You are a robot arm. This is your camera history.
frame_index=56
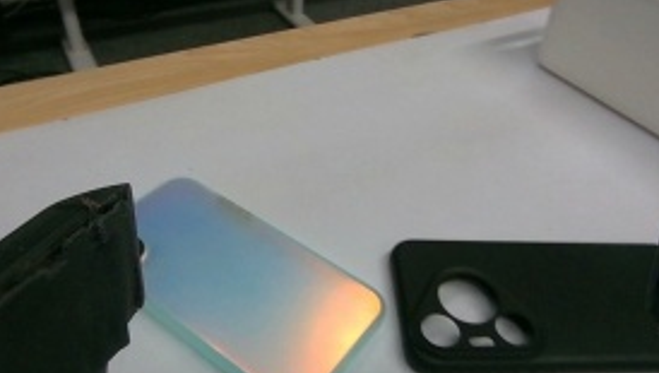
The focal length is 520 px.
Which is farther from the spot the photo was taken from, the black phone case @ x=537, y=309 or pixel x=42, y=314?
The black phone case @ x=537, y=309.
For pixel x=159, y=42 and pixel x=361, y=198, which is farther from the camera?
Pixel x=159, y=42.
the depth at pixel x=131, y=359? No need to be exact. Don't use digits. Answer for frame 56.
Twenty-three centimetres.
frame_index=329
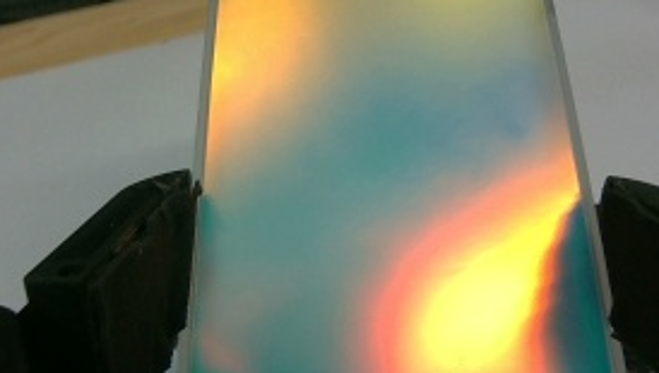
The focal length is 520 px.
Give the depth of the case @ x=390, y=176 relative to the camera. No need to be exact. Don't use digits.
Nine centimetres.
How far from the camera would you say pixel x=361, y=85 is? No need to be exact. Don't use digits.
Nine centimetres.
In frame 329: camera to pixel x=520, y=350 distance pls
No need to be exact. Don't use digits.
Eight centimetres.
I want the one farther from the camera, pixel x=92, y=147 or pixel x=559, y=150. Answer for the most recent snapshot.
Pixel x=92, y=147.
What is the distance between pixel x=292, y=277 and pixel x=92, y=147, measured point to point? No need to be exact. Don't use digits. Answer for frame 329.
Twenty-two centimetres.
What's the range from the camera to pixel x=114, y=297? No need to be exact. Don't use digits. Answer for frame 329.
Seven centimetres.
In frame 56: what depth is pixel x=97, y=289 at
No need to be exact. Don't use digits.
Eight centimetres.
